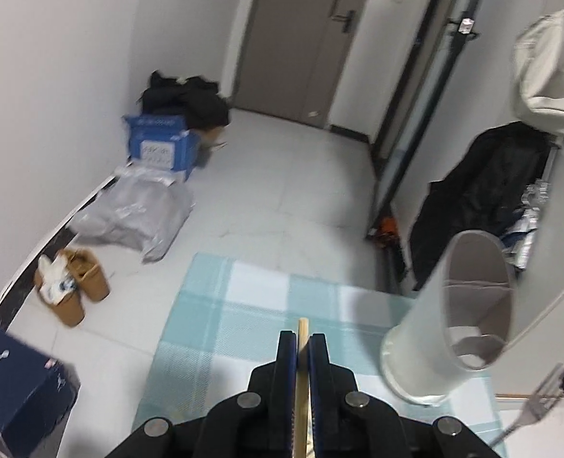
[request] What's the distance to the white divided utensil holder near (443,327) from the camera position (inches)?
[reply] 8.4 inches.
[request] In this picture, how far from the camera is the blue carton near (160,144) (inches)?
[reply] 46.3 inches.
[request] closer one? the point at (94,83) / the pale tiled floor near (290,182)
[reply] The point at (94,83).
[request] Which is nearer to us in this shot, the bench near (223,322) or the grey plastic bag near (136,216)?
[reply] The bench.
